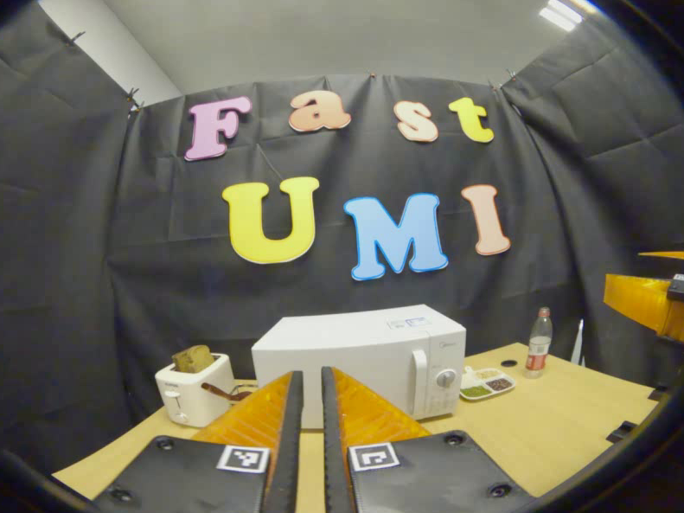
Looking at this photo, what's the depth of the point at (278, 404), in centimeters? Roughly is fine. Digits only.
11
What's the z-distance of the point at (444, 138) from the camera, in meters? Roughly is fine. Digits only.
1.10
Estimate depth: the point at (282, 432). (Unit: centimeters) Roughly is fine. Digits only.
8
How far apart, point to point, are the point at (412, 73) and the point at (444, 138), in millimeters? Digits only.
1668
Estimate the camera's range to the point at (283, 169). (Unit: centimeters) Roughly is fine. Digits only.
99
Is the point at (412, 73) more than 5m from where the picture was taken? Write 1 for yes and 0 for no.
0
